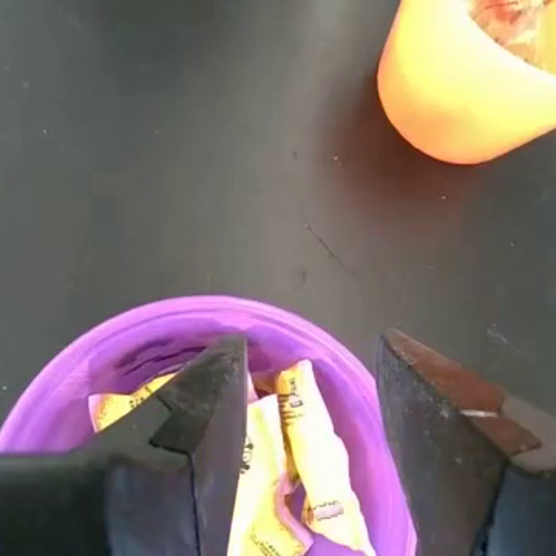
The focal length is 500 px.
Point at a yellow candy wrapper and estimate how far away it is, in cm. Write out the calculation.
Pixel: (331, 511)
Opposite edges: (297, 469), (347, 455)
Size in pixels = √((347 − 297)² + (469 − 455)²) = 52 px
Actual size ≈ 2.0 cm
Depth = focal length × actual size ÷ size in pixels = 500 × 2.0 ÷ 52 = 19.2 cm
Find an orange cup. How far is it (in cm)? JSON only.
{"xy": [471, 101], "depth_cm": 25.9}
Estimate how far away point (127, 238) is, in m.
0.293
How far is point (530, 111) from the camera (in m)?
0.248
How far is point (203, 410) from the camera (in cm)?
7.0
